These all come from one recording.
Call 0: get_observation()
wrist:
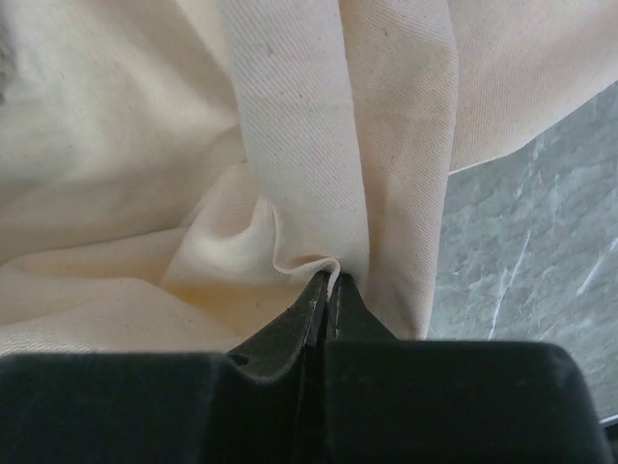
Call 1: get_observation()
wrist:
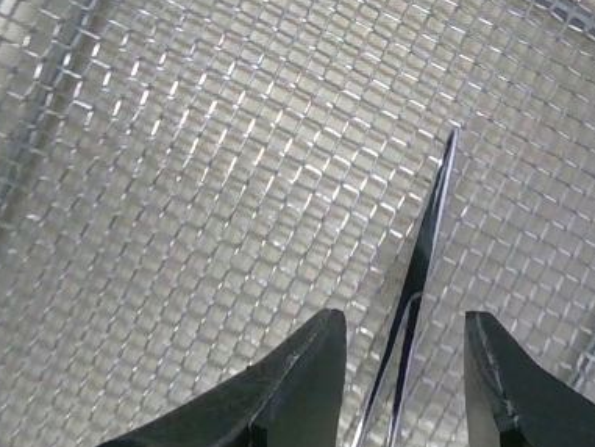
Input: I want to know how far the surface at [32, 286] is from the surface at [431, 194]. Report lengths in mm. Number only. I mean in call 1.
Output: 103
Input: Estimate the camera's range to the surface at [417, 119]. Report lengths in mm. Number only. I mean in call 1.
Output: 169
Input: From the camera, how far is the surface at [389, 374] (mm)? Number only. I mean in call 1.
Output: 177
